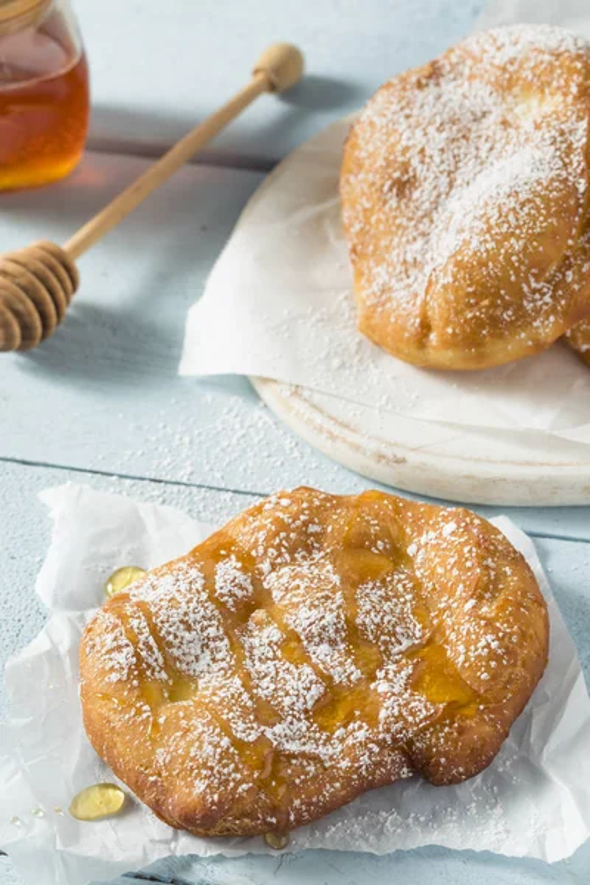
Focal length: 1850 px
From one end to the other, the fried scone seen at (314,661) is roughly 14.1 centimetres.
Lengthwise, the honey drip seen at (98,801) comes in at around 1.7 centimetres.
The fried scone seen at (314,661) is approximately 9.2 centimetres in width.
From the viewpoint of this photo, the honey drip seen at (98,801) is 54.8 centimetres away.
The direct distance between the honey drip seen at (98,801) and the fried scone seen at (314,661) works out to 7.6 centimetres.
